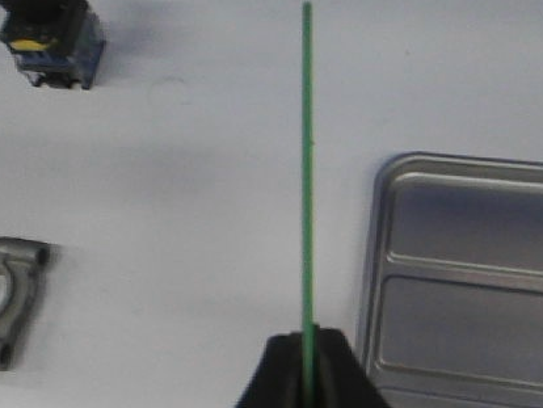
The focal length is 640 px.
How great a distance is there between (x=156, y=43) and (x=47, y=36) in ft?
0.194

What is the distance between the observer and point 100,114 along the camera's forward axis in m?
0.312

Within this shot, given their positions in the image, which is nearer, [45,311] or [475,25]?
[45,311]

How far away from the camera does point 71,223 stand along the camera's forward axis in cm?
28.4

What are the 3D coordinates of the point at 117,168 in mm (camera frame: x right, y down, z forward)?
(-70, -16, 296)

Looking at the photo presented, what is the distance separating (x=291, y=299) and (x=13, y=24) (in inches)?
6.71

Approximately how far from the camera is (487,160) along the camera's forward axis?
26.9cm

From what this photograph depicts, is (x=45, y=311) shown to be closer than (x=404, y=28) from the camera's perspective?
Yes

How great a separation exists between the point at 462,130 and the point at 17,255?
0.197m

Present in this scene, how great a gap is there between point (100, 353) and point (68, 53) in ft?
0.447

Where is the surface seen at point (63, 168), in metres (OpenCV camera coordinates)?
(-0.094, -0.016, 0.299)

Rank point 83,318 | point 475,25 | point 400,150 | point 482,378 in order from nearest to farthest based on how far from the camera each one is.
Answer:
point 482,378 < point 83,318 < point 400,150 < point 475,25

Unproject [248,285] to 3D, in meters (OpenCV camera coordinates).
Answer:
(-0.009, 0.033, 0.262)

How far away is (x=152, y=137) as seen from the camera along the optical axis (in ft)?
0.993

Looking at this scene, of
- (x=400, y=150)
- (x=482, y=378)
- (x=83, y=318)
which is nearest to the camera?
(x=482, y=378)

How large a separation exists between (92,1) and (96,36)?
0.037 m

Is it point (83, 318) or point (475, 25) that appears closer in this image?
point (83, 318)

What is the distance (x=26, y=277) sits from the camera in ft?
0.862

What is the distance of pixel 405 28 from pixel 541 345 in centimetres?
16.7

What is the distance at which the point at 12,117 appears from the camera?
1.037 ft

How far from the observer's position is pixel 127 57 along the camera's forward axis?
1.078ft

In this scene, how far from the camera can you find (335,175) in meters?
0.284

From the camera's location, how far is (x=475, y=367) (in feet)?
0.770
